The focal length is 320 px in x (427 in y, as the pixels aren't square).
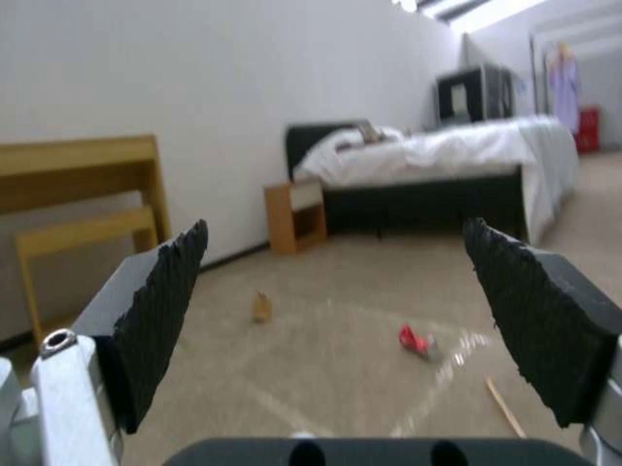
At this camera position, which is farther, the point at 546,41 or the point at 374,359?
the point at 546,41

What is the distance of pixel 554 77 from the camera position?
3.751 m

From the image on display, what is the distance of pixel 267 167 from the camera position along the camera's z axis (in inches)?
116.78

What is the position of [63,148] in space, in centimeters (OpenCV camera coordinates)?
(-124.2, -32.0, 157.0)

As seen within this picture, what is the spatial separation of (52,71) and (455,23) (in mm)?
6566

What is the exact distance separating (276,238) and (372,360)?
169.5cm

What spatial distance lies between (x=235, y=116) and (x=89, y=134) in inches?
42.99

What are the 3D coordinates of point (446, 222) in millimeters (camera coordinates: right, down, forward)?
(1107, -69, 2567)

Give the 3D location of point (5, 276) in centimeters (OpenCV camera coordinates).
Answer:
(-165.2, 17.3, 170.1)

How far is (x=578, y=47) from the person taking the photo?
4801 millimetres

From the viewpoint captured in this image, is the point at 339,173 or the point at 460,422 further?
the point at 339,173

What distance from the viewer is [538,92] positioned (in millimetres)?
3940

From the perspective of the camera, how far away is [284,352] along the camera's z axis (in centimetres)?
121.9

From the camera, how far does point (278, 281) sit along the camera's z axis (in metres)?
2.010

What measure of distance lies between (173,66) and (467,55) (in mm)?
5887

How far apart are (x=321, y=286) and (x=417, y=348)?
0.825 meters

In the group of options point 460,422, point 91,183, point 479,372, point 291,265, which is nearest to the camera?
point 460,422

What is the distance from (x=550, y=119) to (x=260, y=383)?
2790 mm

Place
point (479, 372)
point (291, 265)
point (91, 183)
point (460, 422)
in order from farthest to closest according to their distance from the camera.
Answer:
point (291, 265) > point (91, 183) > point (479, 372) > point (460, 422)

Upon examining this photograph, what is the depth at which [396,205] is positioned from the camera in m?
2.400

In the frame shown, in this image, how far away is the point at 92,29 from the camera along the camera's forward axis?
2018 millimetres

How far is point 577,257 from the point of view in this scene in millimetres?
1521

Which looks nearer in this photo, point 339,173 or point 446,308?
point 446,308
